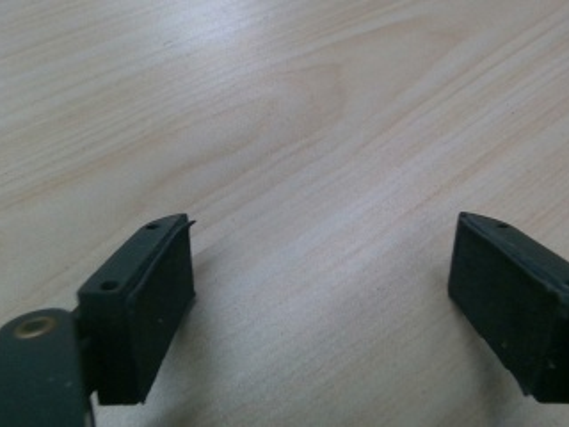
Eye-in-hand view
Which is closest to the camera between the spot at (507, 406) and the spot at (95, 47)?
=> the spot at (507, 406)
Which is closest to the camera between the spot at (445, 57) and the spot at (223, 267)?
=> the spot at (223, 267)
Which is closest to the camera between the spot at (171, 310) and the spot at (464, 155)?
=> the spot at (171, 310)
Distance of the spot at (4, 127) from the lens? Use cm.
=> ~13.6 cm
What's the length of the vector from the spot at (171, 310) to the spot at (445, 57)? Use cm.
=> ~13.9 cm
